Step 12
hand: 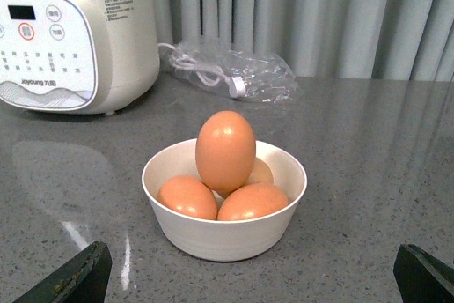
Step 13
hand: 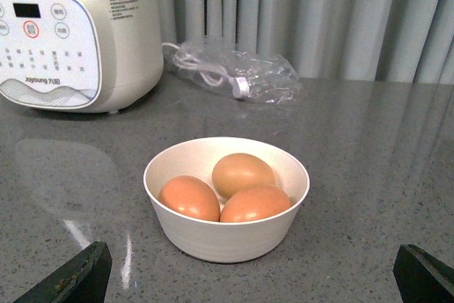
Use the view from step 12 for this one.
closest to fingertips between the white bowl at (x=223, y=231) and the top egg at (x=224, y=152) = white bowl
